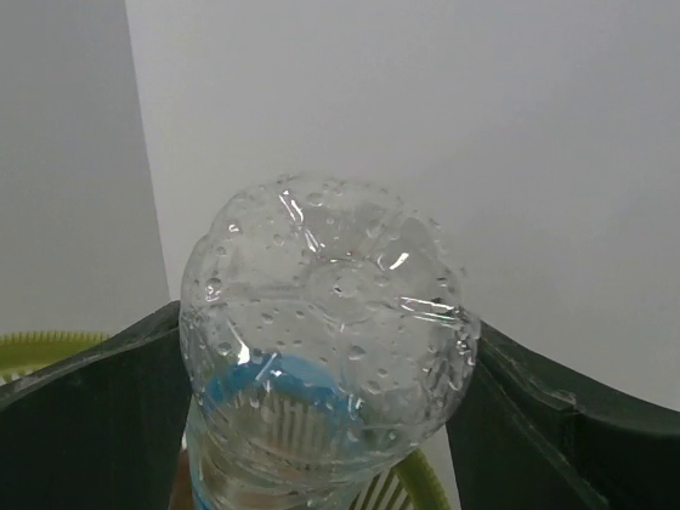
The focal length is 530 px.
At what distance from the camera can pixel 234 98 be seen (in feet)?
1.060

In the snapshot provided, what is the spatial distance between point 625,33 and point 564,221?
0.085 meters

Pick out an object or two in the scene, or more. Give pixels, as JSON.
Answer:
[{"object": "clear bottle", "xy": [329, 281]}]

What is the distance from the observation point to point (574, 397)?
8.4 centimetres

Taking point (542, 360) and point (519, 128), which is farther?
point (519, 128)

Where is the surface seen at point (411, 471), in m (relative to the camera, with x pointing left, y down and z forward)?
(-0.027, 0.084, 0.204)

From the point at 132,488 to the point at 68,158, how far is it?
0.299 meters

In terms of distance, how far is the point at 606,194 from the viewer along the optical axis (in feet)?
0.789

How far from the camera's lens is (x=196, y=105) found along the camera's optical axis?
1.121ft

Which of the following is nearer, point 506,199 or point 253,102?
point 506,199

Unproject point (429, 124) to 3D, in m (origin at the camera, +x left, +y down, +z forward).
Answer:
(-0.045, -0.066, 0.268)

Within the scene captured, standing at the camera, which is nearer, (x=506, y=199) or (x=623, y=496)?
(x=623, y=496)

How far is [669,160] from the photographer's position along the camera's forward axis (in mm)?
223

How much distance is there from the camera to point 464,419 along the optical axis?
11.7 centimetres

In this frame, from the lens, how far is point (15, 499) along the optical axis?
0.059 metres

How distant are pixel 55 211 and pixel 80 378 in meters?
0.303

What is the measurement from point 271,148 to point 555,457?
281 mm

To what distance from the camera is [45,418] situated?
70 millimetres
